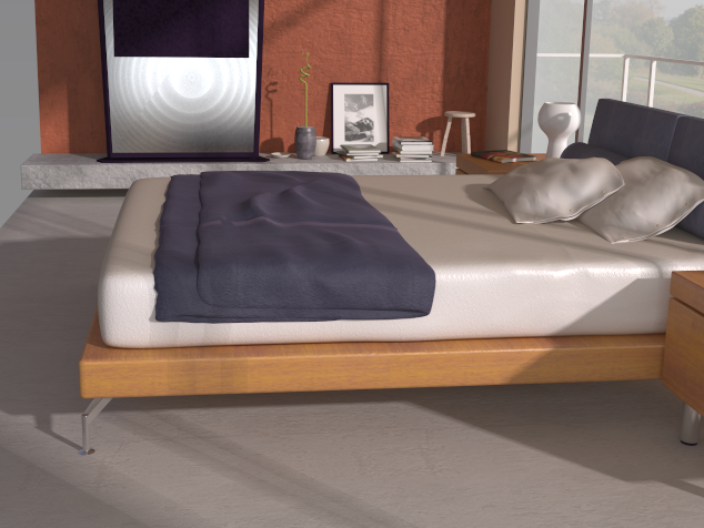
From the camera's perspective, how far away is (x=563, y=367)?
328cm

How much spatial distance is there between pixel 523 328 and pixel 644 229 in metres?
0.68

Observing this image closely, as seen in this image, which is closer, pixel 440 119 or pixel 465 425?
pixel 465 425

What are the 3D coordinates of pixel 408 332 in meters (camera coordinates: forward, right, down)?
(3.22, 0.18, 0.22)

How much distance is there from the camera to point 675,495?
295cm

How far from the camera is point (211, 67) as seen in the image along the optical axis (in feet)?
23.0

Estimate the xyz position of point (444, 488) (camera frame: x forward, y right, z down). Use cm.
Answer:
(294, 27, 66)

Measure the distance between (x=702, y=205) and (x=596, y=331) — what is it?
659 mm

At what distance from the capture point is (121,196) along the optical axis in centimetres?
721

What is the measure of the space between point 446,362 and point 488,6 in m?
5.10

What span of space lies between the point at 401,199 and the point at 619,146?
44.6 inches

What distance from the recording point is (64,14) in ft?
23.6

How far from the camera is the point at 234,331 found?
313 cm

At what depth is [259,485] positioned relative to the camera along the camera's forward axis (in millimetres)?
2924

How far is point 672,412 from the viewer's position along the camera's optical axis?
3549 millimetres

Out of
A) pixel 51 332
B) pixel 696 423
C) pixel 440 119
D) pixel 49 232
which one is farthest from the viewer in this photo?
pixel 440 119

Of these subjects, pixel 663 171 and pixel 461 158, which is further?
pixel 461 158

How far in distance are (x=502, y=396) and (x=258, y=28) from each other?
166 inches

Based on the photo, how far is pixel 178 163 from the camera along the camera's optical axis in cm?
706

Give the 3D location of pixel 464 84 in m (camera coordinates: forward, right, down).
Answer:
(7.80, 0.89, -1.43)

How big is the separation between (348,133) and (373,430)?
4630 millimetres

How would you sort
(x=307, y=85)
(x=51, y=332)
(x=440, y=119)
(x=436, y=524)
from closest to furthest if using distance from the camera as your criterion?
(x=436, y=524)
(x=51, y=332)
(x=307, y=85)
(x=440, y=119)

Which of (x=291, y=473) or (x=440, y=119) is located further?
(x=440, y=119)
